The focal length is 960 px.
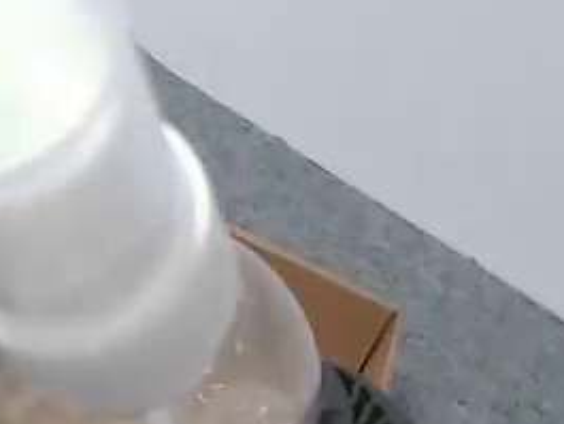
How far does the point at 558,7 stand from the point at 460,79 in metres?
0.055

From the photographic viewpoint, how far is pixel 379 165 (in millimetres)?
513

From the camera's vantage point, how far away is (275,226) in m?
0.478

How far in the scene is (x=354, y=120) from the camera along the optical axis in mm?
510

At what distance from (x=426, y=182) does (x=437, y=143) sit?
22 millimetres

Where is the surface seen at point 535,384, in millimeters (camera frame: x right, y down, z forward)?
(115, 79, 456)

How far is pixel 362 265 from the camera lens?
0.478m

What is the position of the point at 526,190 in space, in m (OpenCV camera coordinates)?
(0.119, -0.011, 0.483)

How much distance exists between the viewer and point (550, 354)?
477 millimetres

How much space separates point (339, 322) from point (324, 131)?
0.158 metres

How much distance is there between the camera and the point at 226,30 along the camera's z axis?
526 millimetres

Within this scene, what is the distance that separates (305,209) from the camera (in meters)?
0.496

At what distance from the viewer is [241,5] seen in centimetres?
51.9

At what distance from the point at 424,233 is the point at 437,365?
3.70 inches

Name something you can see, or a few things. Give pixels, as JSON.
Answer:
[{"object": "bottle", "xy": [73, 314]}]
